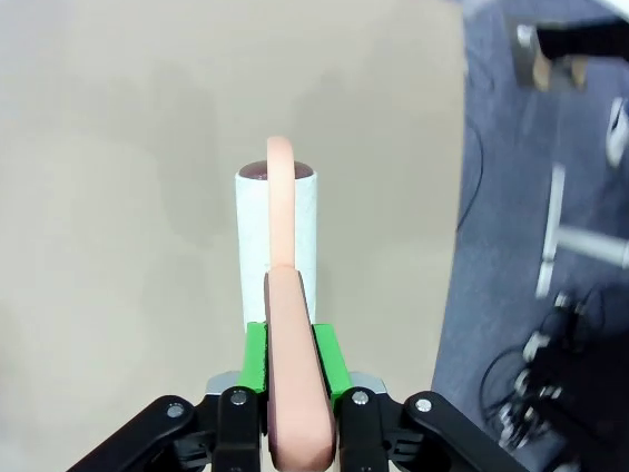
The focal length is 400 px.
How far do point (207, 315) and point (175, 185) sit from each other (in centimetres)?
12.2

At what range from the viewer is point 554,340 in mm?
1527

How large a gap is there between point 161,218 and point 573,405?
1.441 metres

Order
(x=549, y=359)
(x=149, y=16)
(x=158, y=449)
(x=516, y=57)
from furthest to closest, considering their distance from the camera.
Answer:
(x=549, y=359) > (x=516, y=57) > (x=149, y=16) > (x=158, y=449)

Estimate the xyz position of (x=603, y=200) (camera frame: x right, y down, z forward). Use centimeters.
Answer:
(127.7, -15.9, 145.7)

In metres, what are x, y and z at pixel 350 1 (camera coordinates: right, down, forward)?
(0.034, -0.217, 0.330)

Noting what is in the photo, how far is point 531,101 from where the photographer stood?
4.338ft

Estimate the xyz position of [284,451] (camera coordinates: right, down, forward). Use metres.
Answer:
(-0.007, 0.055, 0.094)

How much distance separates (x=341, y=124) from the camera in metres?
0.348

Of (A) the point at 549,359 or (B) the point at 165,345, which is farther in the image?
(A) the point at 549,359

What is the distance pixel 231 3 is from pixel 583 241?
1512 mm

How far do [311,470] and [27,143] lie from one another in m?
0.372

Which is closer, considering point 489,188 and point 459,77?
point 459,77

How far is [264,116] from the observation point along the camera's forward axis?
33.7cm

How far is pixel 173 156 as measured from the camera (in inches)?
13.01

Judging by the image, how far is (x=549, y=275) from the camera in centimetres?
146.6

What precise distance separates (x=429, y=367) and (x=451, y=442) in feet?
1.123

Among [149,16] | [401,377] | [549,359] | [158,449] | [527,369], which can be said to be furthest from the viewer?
[527,369]

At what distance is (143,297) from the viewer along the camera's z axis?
346 mm

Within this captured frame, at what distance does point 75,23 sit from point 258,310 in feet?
1.036

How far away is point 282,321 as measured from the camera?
0.140 metres

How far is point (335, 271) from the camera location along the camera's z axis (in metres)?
0.370
